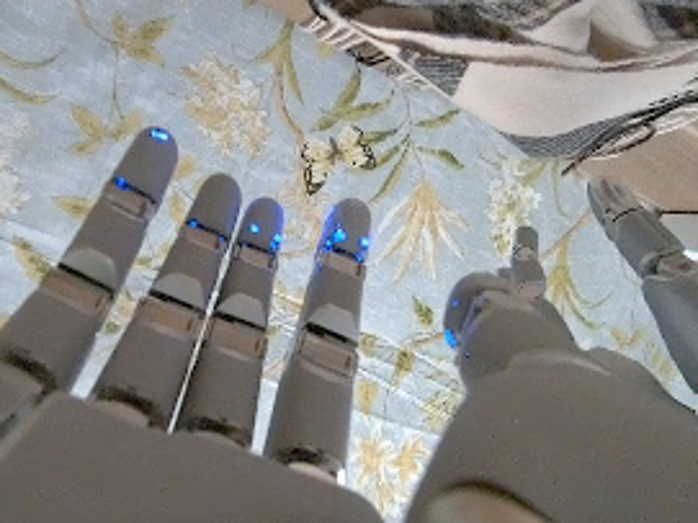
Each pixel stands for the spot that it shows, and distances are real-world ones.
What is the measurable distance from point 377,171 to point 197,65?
0.208 m

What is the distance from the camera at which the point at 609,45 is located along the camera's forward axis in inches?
13.51

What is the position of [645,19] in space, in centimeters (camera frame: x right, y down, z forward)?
(14.2, -10.9, 31.7)

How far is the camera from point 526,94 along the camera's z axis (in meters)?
0.359

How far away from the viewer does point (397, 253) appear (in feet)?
2.076

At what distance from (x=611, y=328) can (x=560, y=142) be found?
0.460m

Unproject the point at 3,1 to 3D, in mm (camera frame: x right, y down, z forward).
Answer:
(-282, -195, 439)

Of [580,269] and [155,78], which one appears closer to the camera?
[155,78]

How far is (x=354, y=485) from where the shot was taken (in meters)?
0.628

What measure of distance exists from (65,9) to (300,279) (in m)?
0.307

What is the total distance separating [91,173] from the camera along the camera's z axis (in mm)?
477

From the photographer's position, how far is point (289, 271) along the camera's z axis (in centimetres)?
57.4

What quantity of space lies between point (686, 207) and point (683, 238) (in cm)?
3.8

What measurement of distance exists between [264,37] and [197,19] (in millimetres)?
65

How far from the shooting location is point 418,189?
639 mm

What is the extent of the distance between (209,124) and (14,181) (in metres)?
0.178

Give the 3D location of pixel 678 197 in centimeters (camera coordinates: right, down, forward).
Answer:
(37.5, -6.6, 74.5)

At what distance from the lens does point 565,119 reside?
1.257 feet

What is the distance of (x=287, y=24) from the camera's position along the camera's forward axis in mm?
558
